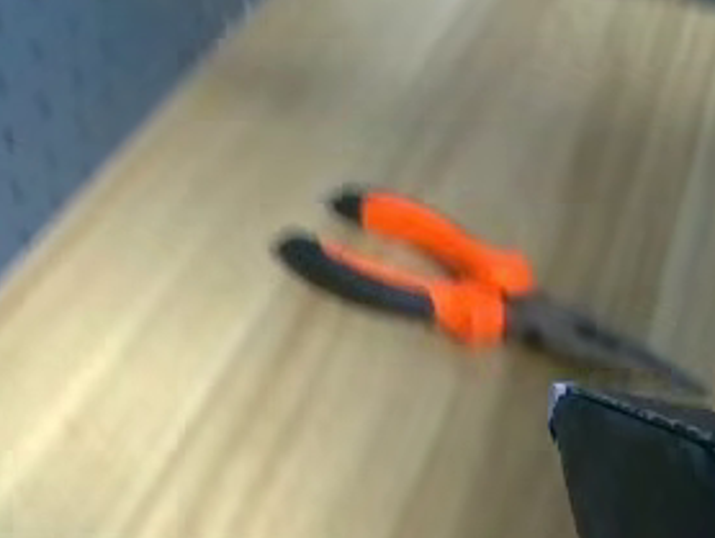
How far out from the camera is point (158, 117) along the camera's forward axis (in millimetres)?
470

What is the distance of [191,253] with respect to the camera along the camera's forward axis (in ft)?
1.332

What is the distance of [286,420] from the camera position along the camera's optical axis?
35.1cm

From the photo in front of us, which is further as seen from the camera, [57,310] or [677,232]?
[677,232]

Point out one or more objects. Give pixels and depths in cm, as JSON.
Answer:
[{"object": "pliers", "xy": [461, 279], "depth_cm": 41.0}]

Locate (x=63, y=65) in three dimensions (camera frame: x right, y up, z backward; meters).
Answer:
(-0.111, 0.078, -0.379)

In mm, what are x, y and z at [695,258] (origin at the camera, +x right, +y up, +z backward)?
(134, 3, -439)

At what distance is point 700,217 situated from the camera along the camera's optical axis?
1.509ft

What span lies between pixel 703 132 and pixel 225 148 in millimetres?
223

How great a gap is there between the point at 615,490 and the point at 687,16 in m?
0.537

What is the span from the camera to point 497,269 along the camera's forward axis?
0.400 m

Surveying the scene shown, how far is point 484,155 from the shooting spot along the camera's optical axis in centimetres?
47.7

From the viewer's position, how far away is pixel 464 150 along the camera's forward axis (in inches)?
18.83

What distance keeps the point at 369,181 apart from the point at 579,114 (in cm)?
11.7

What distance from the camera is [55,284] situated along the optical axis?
1.257ft

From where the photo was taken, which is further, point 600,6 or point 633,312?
point 600,6

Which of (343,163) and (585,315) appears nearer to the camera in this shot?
(585,315)

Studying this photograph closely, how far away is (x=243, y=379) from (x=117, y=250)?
0.270ft
